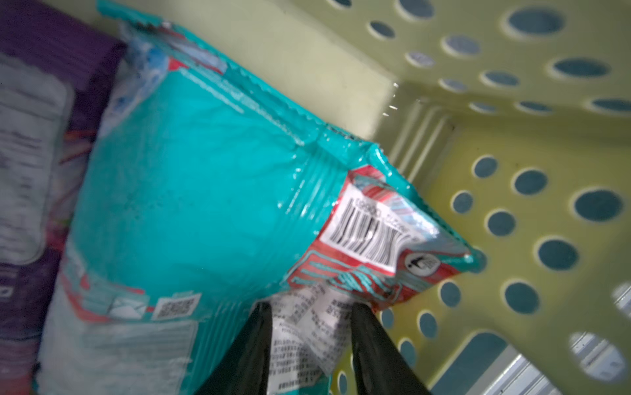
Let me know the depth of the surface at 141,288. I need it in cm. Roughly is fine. The surface at 141,288 sits about 6 centimetres away.
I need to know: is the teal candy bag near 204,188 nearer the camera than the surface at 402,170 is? Yes.
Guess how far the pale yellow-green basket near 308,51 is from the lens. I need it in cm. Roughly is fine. Around 8 centimetres.
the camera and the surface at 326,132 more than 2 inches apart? Yes.
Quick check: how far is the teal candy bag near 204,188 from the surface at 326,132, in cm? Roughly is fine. Estimated: 4 centimetres.
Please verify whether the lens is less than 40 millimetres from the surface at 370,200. No.
